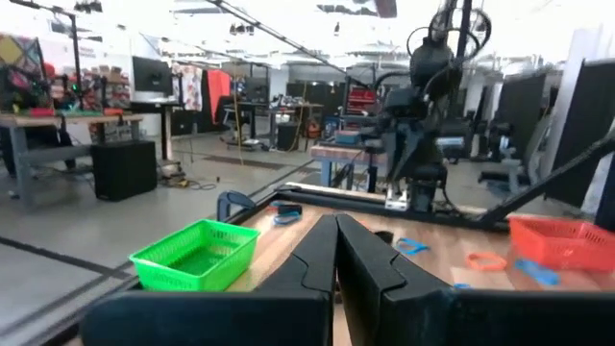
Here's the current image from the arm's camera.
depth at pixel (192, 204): 3314 mm
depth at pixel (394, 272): 65 mm
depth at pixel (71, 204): 3038 mm
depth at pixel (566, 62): 3726 mm
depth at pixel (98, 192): 3255 mm
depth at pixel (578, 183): 3293 mm
